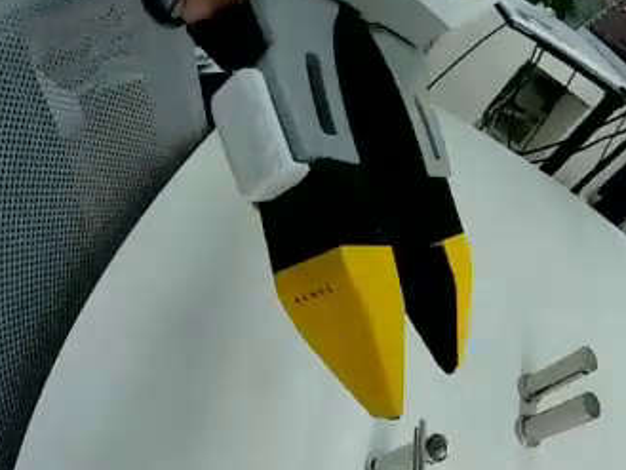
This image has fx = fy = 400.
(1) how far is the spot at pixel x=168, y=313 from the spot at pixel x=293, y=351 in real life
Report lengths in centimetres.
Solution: 7.9 centimetres
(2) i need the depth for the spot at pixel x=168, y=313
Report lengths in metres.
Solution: 0.224 metres
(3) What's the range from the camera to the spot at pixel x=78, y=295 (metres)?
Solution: 0.245 metres
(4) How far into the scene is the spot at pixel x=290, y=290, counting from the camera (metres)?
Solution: 0.101 metres
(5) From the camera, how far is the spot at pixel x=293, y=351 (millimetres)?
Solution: 231 millimetres
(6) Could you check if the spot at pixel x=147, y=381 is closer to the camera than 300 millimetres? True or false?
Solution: true
